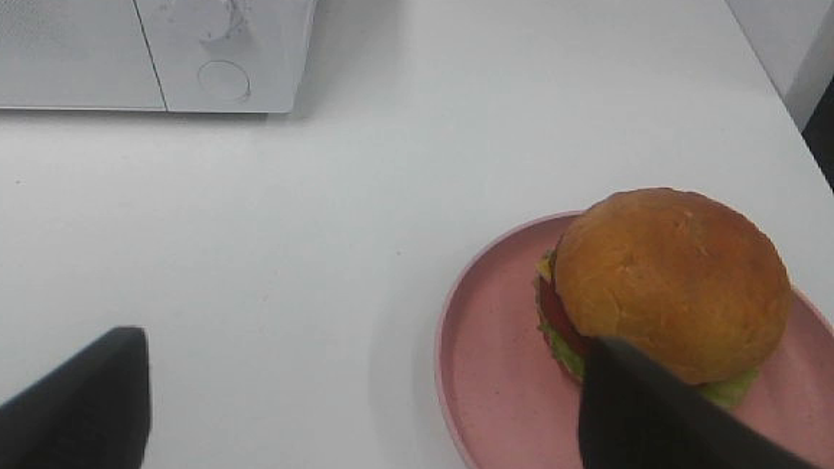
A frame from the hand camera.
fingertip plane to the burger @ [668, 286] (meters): 0.166
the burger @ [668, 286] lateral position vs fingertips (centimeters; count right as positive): 12.7
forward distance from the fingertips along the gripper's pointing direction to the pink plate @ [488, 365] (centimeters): 22.5
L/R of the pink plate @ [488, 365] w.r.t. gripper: right
